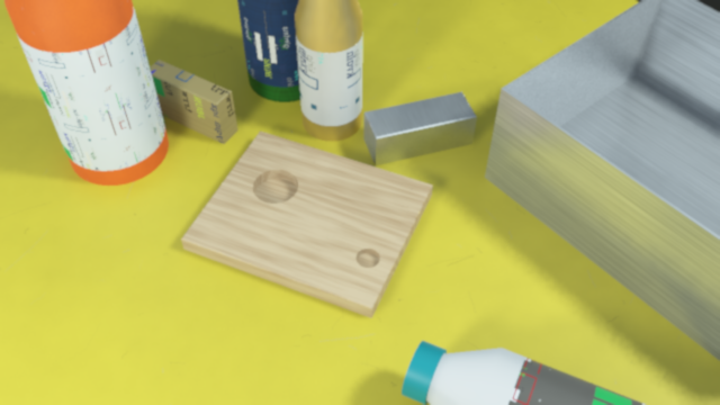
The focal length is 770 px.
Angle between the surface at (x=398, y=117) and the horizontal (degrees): 0°
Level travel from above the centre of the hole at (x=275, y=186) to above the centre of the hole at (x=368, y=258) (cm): 8.3 cm
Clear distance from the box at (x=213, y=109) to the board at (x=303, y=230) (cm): 2.0 cm
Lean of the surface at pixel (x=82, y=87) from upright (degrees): 0°
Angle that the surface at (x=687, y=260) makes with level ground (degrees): 90°
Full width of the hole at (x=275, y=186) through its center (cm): 3.0 cm
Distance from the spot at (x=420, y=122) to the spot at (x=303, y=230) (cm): 11.1 cm
